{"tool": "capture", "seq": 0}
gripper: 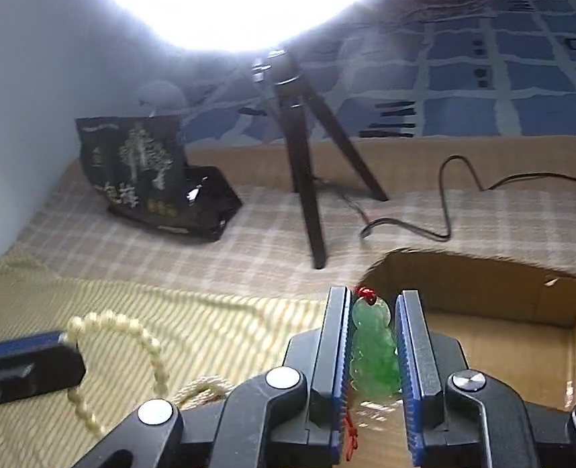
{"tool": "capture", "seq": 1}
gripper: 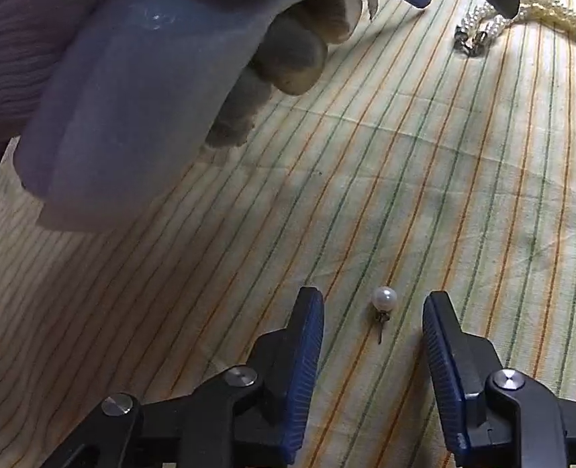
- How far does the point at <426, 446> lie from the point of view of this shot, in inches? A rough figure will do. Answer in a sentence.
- I'd estimate 4 inches.
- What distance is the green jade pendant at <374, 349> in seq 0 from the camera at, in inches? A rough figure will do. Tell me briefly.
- Maybe 5 inches.
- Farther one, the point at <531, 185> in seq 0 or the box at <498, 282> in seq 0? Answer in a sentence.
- The more distant is the point at <531, 185> in seq 0.
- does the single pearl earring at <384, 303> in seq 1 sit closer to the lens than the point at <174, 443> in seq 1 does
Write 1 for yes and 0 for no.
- 0
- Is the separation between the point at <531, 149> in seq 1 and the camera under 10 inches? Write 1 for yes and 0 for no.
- 1
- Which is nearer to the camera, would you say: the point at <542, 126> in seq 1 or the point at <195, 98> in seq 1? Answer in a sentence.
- The point at <195, 98> in seq 1 is in front.
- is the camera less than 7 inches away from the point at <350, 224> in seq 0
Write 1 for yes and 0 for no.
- 0
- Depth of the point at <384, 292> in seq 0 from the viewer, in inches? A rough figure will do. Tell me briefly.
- Approximately 13 inches.
